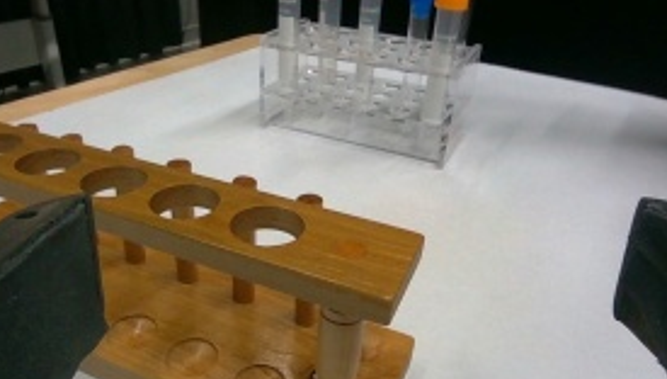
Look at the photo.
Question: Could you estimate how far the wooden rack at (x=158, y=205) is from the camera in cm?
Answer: 17.4 cm.

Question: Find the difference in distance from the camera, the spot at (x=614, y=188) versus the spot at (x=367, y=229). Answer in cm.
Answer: 21.5 cm.

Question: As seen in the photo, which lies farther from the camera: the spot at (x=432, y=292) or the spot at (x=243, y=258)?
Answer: The spot at (x=432, y=292).

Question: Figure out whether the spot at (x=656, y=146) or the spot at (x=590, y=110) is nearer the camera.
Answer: The spot at (x=656, y=146).

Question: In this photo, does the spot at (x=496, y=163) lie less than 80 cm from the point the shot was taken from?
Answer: Yes.

